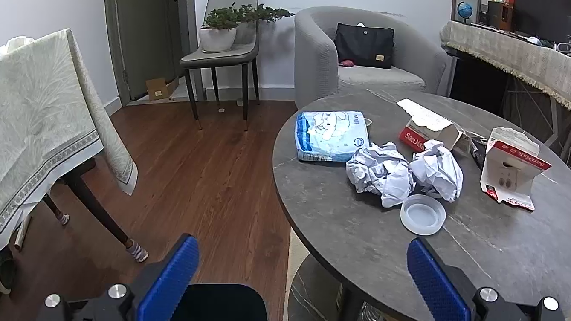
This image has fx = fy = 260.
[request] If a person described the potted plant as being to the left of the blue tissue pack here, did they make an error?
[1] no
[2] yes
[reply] [1]
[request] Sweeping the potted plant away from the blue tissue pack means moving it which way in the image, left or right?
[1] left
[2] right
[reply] [1]
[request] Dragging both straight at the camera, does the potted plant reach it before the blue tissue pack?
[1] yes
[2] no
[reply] [2]
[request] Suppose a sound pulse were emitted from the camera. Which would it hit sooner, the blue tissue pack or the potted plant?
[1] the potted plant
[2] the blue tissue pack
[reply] [2]
